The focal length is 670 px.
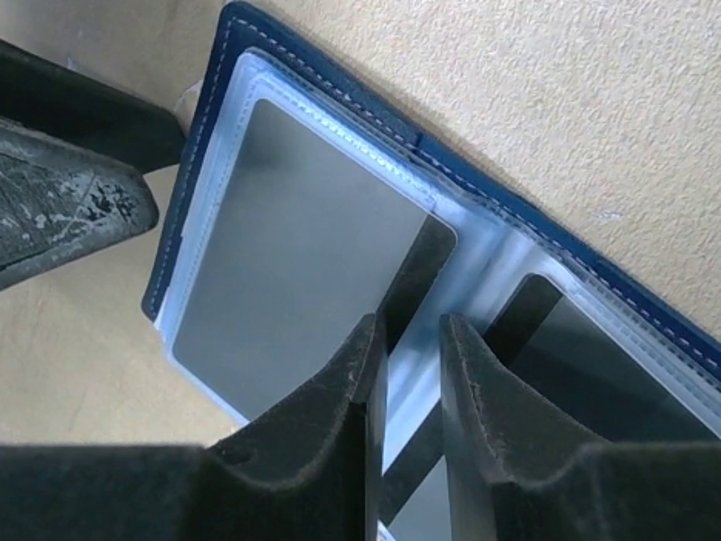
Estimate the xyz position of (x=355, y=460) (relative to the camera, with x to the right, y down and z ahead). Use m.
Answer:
(0.000, 0.021, 0.075)

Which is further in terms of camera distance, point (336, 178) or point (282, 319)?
point (282, 319)

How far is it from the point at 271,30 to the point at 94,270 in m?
0.12

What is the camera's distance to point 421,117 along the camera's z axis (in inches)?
5.52

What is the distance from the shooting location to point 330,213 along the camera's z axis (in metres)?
0.16

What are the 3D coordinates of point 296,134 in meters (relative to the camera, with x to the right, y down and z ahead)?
(-0.015, -0.031, 0.157)

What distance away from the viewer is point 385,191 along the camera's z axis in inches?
5.81

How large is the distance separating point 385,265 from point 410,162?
0.082 ft

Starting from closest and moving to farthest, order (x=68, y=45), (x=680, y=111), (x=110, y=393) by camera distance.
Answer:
(x=680, y=111) < (x=68, y=45) < (x=110, y=393)

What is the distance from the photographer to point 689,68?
10.8cm

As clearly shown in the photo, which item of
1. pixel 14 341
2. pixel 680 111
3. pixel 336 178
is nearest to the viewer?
pixel 680 111

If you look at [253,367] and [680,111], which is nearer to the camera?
[680,111]

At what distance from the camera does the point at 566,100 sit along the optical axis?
0.399 ft

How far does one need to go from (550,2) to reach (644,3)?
0.02 m

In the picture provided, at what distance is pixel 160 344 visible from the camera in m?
0.22

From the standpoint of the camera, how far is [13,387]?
29.4 cm

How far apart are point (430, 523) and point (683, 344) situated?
0.08 m

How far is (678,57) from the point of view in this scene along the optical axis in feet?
0.35

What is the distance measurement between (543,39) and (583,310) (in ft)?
0.17

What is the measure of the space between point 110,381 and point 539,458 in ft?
0.68

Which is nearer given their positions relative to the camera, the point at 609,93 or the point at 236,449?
the point at 236,449

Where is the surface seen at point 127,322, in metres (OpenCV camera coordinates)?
(-0.076, 0.017, 0.228)

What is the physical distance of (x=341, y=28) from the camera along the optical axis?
0.14 m
